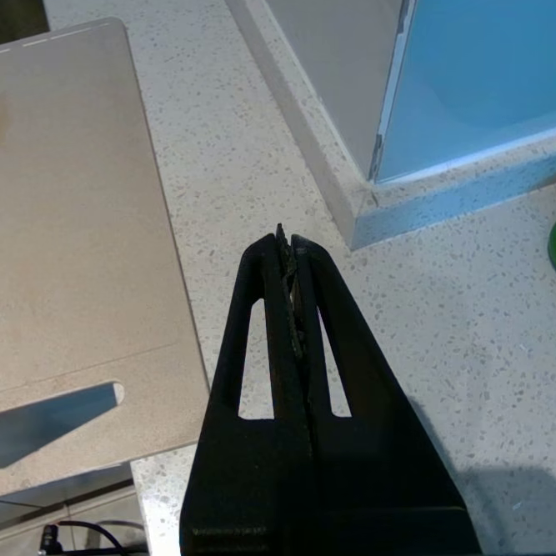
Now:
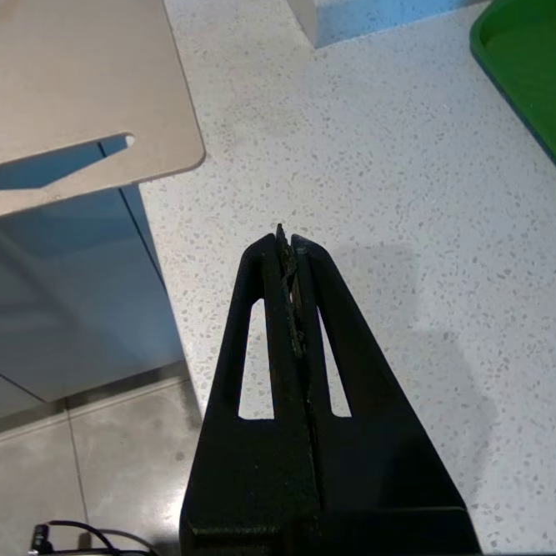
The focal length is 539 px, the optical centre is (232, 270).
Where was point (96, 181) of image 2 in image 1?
[76, 456]
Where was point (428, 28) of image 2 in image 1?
[494, 222]
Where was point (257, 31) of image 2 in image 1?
[277, 220]
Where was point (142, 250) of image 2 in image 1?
hidden
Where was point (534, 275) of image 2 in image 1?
out of view
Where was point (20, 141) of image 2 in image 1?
out of view
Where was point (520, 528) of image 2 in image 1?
out of view
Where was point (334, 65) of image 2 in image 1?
[376, 277]
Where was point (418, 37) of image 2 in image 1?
[481, 235]
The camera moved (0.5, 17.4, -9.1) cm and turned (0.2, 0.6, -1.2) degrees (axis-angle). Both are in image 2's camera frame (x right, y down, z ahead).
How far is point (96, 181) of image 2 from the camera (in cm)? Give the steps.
Same point in image 1: (76, 456)
Lens distortion: small
Corrected for the turn = (76, 456) rotated by (-0.2, -0.6, 1.2) degrees = (66, 455)
Parallax in y = 455 - 181 = 274 px
Pixels from centre = 455 - 270 = 185 px
Depth = (focal length * move down - pixels from centre * move ahead) / parallax = (539 * 17.4 - 185 * (-9.1)) / 274 = (9378.6 - (-1683.5)) / 274 = 11062.1 / 274 = 40.4 cm
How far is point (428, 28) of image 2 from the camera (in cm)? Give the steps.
Same point in image 1: (494, 222)
Lens distortion: small
Corrected for the turn = (494, 222) rotated by (-0.2, -0.6, 1.2) degrees = (488, 230)
Parallax in y = 230 - 28 = 202 px
Pixels from centre = 230 - 270 = -40 px
Depth = (focal length * move down - pixels from centre * move ahead) / parallax = (539 * 17.4 - (-40) * (-9.1)) / 202 = (9378.6 - 364) / 202 = 9014.6 / 202 = 44.6 cm
